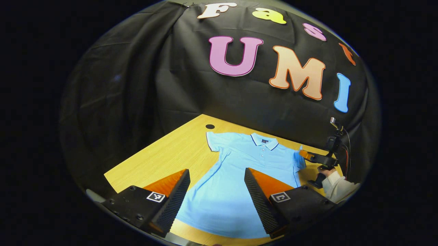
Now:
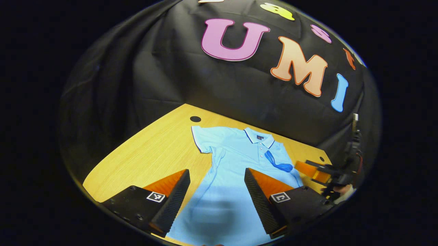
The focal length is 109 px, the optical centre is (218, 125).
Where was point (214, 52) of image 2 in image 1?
[220, 69]
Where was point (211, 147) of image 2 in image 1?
[220, 147]
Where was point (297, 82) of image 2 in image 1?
[296, 88]
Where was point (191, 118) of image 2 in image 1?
[206, 126]
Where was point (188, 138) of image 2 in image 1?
[202, 141]
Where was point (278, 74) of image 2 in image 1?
[277, 84]
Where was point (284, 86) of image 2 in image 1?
[284, 94]
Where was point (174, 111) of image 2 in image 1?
[192, 120]
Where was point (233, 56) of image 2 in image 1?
[236, 72]
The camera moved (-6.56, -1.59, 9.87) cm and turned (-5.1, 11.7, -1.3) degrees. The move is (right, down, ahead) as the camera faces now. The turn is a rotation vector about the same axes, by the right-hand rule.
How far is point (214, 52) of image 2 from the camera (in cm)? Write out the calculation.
Same point in image 1: (220, 69)
Lens distortion: too large to triangulate
Depth by eye ≈ 42.1 cm
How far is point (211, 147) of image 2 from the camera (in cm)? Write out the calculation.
Same point in image 1: (220, 147)
Lens distortion: small
Without the rotation = (220, 147) rotated by (5.1, -11.7, 1.3) degrees = (197, 137)
Shift in x = 197 − 211 = -14 px
Pixels from centre = 197 − 218 = -21 px
Depth = (focal length × move right − pixels from centre × move ahead) / shift = (109 × (-6.56) − (-21) × 9.87) / (-14) = (-715.04 − (-207.27)) / (-14) = -507.77 / (-14) = 36.3 cm
